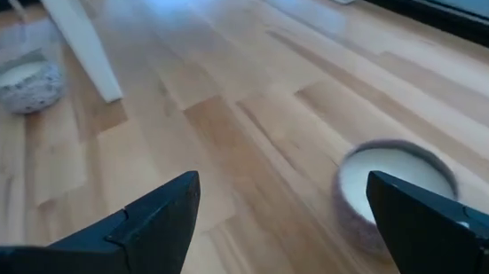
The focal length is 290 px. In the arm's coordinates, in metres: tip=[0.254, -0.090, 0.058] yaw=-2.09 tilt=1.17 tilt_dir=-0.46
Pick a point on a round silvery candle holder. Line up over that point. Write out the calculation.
Round silvery candle holder: pixel (24, 82)
Where the gripper would land: (300, 260)
Error right in the picture ≈ -0.234 m
Error up in the picture ≈ 0.154 m
Picture right, in the arm's axes = (cos(yaw), sin(yaw)) = (cos(-2.09), sin(-2.09)) = (-0.496, -0.868)
Picture up, in the arm's axes = (-sin(yaw), cos(yaw)) = (0.868, -0.496)
Move = error right × picture right + error up × picture up = -0.234 × (-0.496, -0.868) + 0.154 × (0.868, -0.496) = (0.250, 0.127) m
New position = tip + move = (0.254, -0.090) + (0.250, 0.127) = (0.504, 0.037) m
Distance to move = √(0.250² + 0.127²) = 0.280 m
Lined up before the move (within 0.02 m)? 0.280 ≥ 0.02, so no
